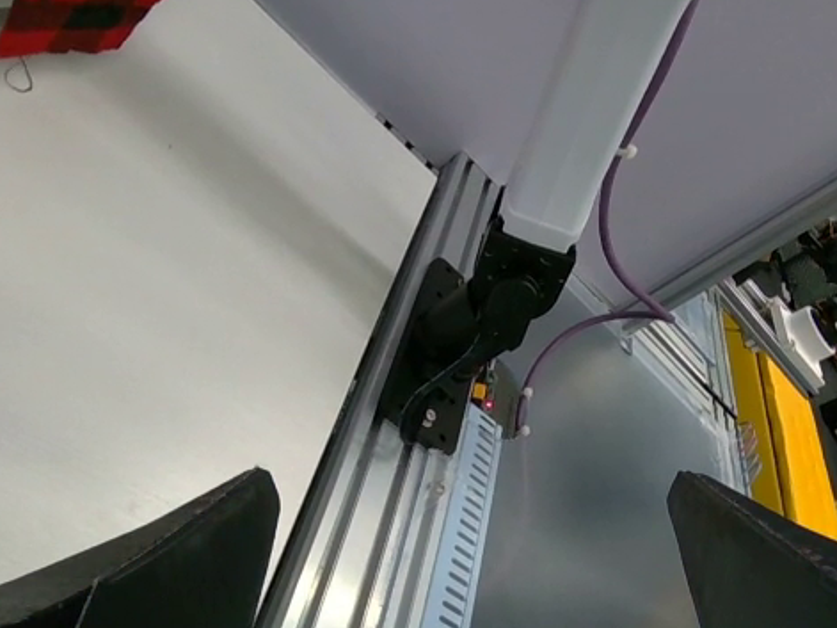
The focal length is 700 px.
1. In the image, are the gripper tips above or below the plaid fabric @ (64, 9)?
below
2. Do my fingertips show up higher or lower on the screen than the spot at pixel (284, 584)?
higher
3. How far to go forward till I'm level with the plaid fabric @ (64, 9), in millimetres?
354 millimetres
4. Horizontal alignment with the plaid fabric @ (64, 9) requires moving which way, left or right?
left
